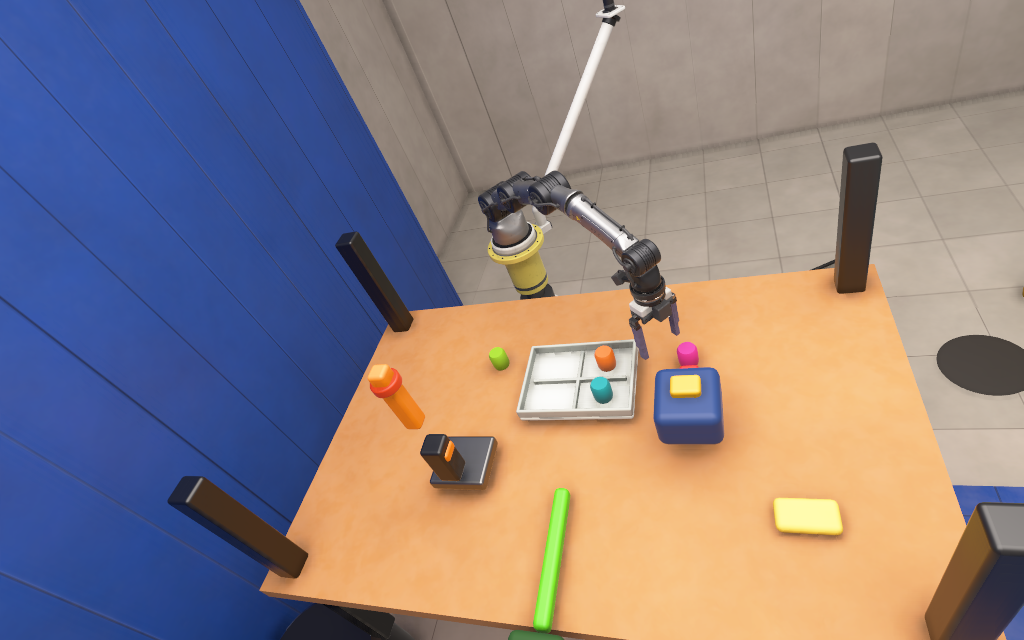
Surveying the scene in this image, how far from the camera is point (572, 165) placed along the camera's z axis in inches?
139.10

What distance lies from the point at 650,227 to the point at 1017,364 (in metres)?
1.581

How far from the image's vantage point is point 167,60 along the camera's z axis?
4.854ft

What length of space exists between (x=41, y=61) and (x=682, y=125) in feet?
9.469

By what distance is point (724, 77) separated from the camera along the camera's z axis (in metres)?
2.963

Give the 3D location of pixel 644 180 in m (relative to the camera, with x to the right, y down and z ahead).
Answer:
(0.778, -0.819, 3.253)

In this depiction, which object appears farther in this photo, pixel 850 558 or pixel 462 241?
pixel 462 241

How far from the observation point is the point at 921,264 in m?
2.198

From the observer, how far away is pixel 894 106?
2.896 meters

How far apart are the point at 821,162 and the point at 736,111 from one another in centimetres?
54.4

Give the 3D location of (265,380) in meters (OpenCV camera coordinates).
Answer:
(-0.755, 0.185, 1.697)

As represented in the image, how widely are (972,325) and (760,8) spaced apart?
176.0cm

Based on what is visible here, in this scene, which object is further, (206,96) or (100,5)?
(206,96)

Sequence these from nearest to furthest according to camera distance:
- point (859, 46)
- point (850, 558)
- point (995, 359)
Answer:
point (850, 558) < point (995, 359) < point (859, 46)

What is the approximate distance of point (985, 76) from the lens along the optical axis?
2.714 metres

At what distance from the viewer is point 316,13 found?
251.7 cm

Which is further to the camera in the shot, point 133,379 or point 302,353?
point 302,353

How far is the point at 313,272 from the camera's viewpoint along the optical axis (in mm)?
1931

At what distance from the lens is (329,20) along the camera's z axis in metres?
2.599

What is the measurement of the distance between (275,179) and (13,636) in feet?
4.298

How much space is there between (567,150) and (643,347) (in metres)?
2.552

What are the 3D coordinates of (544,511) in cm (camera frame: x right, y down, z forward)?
(6.5, 38.2, 110.4)

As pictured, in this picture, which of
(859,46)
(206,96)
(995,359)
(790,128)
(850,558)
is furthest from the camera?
(790,128)
